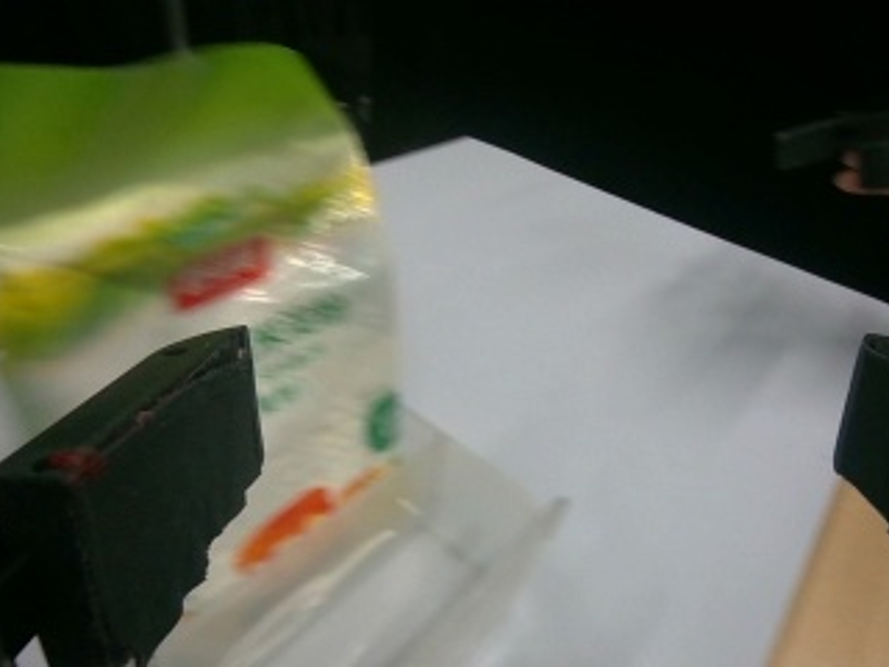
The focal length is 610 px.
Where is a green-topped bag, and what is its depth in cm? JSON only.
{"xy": [143, 212], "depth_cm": 15.4}
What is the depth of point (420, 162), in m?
0.666
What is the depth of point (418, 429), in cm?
27.6
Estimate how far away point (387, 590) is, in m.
0.263
